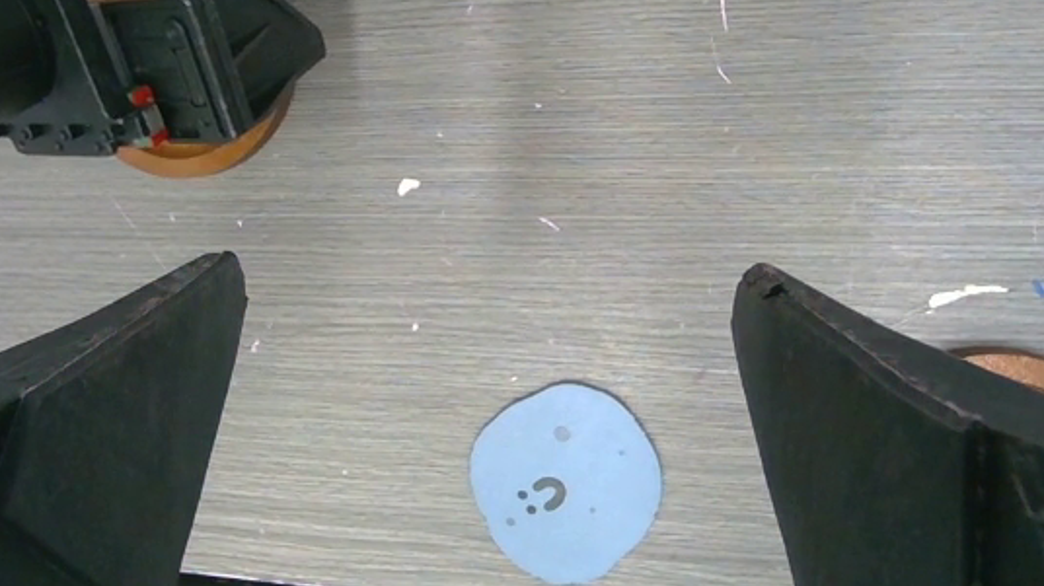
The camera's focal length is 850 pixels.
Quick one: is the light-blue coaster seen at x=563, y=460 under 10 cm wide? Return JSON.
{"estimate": true}
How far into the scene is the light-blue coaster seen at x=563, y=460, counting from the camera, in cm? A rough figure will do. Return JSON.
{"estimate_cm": 37}
